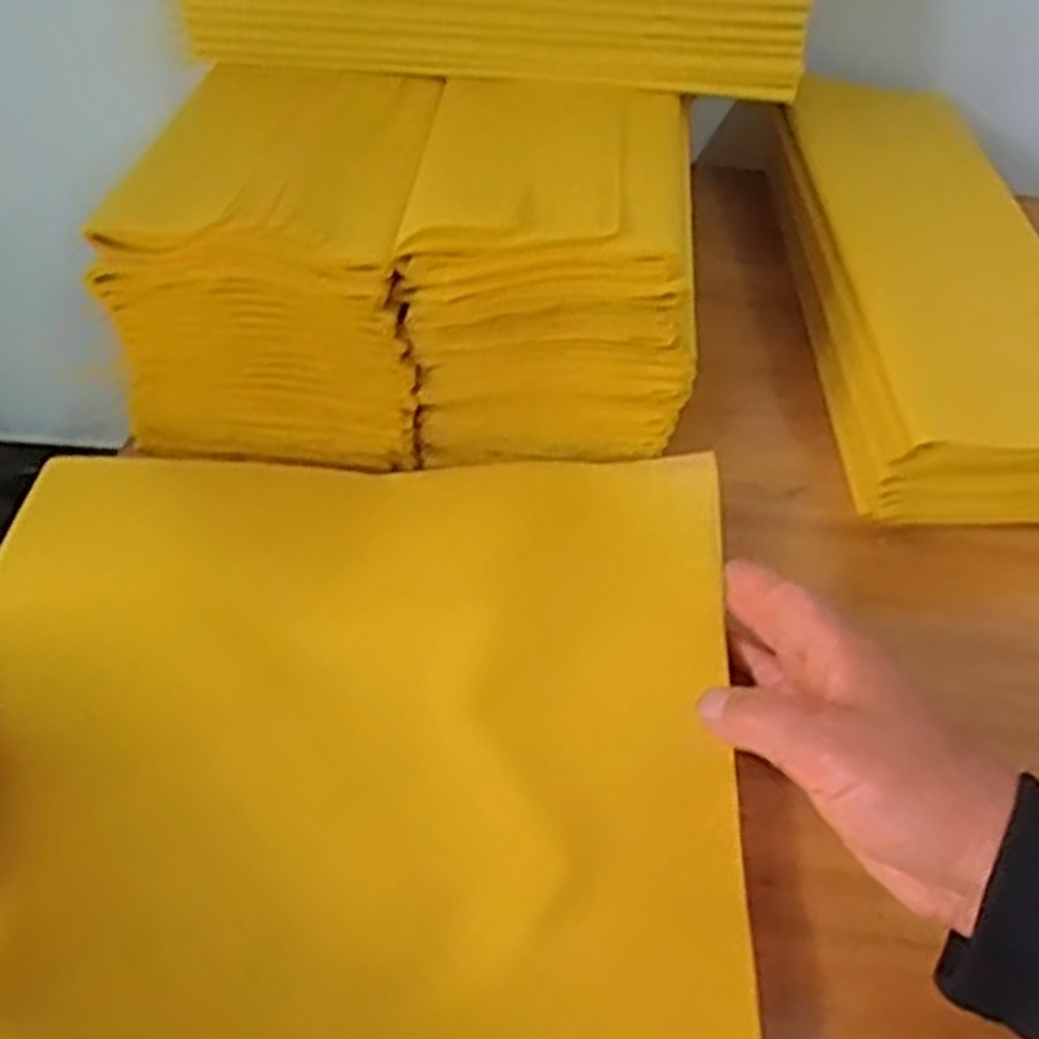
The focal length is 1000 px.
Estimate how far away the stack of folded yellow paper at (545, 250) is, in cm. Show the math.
Endpoints: (543, 83), (543, 456)
Physical span ≈ 17.9 cm
Span in the image = 456 - 83 = 373 px
Distance from the camera = focal length · physical span / span in the image = 1000 · 17.9 / 373 = 48.0 cm
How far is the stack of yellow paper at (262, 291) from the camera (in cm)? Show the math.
Endpoints: (265, 69), (265, 460)
Physical span ≈ 19.7 cm
Span in the image = 460 - 69 = 391 px
Distance from the camera = focal length · physical span / span in the image = 1000 · 19.7 / 391 = 50.4 cm
